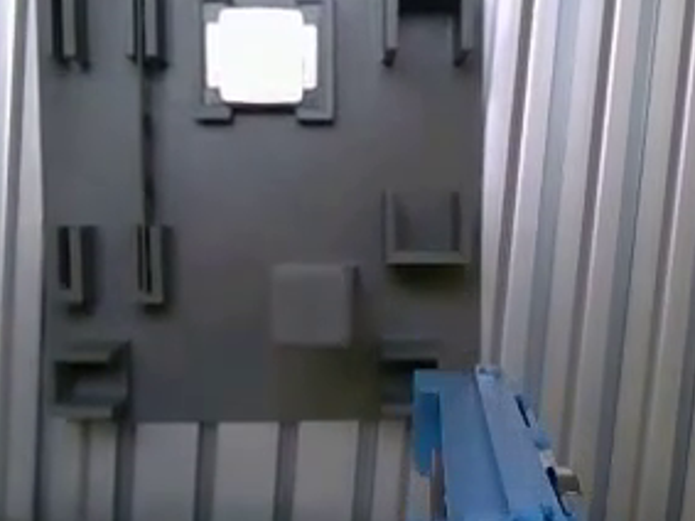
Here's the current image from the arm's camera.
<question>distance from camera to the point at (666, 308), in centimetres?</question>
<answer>47 centimetres</answer>
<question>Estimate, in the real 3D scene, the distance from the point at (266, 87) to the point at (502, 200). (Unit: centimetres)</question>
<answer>12 centimetres</answer>
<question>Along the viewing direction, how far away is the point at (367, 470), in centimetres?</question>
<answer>47 centimetres</answer>
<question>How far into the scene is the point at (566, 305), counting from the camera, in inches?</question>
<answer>19 inches</answer>
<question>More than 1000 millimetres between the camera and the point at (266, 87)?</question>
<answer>no</answer>
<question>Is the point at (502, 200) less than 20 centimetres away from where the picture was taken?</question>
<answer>no</answer>
